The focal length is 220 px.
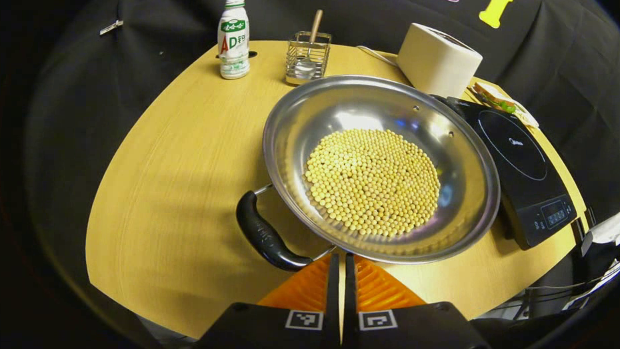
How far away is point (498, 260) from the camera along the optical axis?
190 millimetres

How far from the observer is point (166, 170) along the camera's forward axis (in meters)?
0.249

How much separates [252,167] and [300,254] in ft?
0.435

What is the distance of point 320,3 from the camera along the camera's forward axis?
19.95 inches

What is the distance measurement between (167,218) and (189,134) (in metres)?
0.152

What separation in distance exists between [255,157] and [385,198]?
17.2cm

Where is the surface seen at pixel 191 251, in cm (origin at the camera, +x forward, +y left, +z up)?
(19.1, 13.0, -9.3)

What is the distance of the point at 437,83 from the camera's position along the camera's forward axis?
0.381 m

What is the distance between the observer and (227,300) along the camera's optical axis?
6.45 inches

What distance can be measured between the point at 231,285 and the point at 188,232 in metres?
0.079

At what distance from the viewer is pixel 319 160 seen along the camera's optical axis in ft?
0.844

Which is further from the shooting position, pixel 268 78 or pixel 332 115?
pixel 268 78

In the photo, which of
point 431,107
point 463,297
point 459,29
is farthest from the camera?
point 459,29

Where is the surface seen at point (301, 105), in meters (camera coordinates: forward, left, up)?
(0.250, 0.012, 0.093)

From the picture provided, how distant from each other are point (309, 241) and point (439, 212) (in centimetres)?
15.4

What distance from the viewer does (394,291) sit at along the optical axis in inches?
3.55

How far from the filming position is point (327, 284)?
0.103 m

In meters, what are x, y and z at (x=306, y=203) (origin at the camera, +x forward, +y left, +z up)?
(0.221, 0.004, -0.034)

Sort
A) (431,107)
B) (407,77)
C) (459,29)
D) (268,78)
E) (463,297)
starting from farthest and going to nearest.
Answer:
(459,29), (407,77), (268,78), (431,107), (463,297)

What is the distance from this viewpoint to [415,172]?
10.08 inches

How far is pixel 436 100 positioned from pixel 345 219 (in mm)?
233

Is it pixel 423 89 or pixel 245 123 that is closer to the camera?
pixel 245 123
